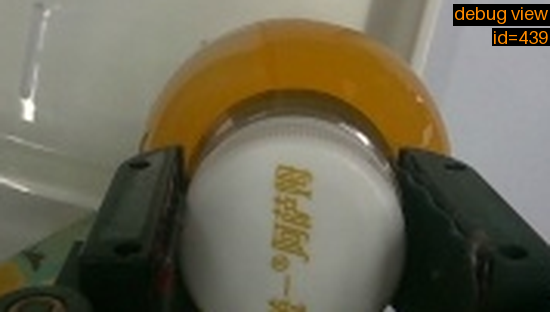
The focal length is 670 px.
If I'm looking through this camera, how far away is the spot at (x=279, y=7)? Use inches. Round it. 10in
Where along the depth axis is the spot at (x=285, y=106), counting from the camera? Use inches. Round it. 4in
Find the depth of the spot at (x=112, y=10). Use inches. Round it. 10in
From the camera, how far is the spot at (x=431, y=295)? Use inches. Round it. 3in
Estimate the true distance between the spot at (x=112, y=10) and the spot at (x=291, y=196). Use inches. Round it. 7in
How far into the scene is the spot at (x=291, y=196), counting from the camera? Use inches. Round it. 4in
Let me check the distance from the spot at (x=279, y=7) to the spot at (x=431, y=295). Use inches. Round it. 7in
